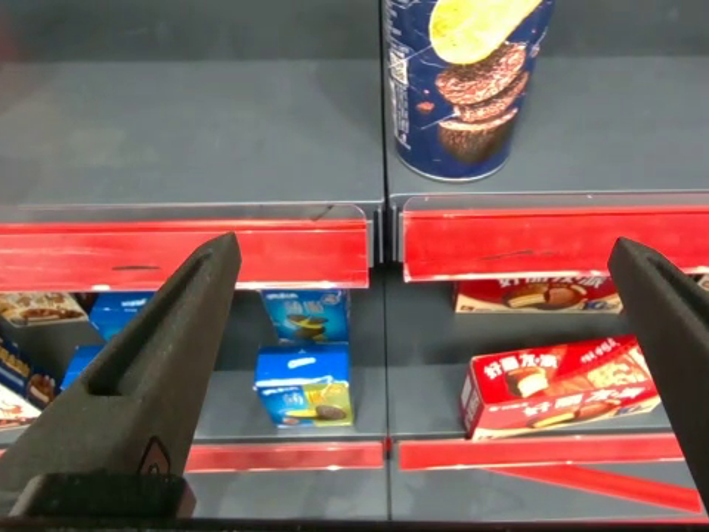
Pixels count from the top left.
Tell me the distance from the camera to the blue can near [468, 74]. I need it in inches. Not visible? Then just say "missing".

8.2 in, roughly.

